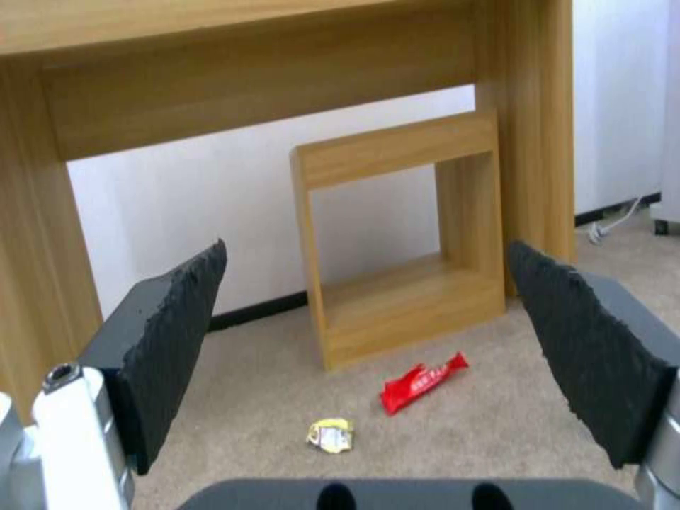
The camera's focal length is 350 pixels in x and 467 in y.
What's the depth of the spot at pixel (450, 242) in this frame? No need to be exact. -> About 130 cm.
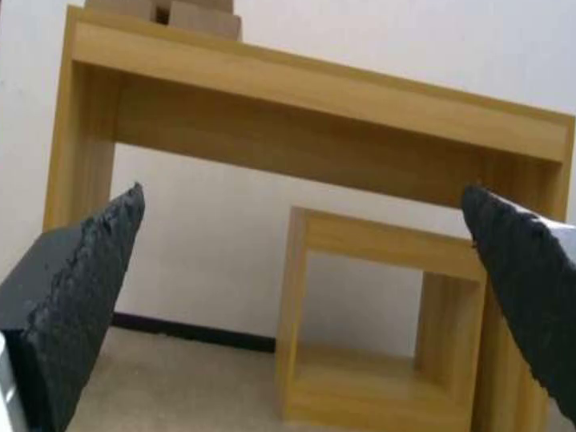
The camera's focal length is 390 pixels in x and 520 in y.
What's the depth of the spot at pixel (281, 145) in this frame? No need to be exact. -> About 132 cm.
